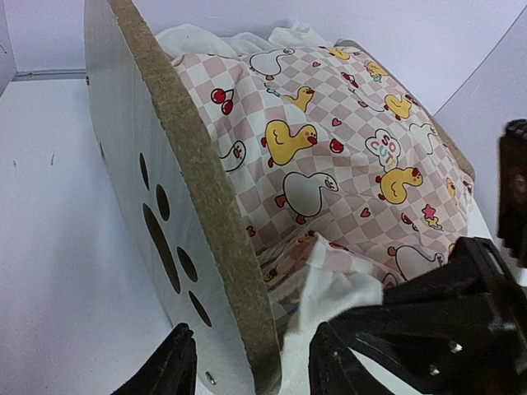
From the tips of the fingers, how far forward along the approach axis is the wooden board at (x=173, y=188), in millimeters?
Around 15 millimeters.
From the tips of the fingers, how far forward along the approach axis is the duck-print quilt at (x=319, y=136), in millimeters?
Around 158 millimeters.
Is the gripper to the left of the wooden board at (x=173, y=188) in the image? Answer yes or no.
No.
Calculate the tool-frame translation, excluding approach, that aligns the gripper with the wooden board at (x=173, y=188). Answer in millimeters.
24 millimeters to the left and 53 millimeters up.
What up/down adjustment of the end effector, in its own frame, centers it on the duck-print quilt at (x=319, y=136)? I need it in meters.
0.034 meters up.
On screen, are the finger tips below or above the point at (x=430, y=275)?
Below.
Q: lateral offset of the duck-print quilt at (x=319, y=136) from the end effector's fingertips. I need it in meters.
0.051 meters to the right.
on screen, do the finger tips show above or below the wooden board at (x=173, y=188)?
Below.
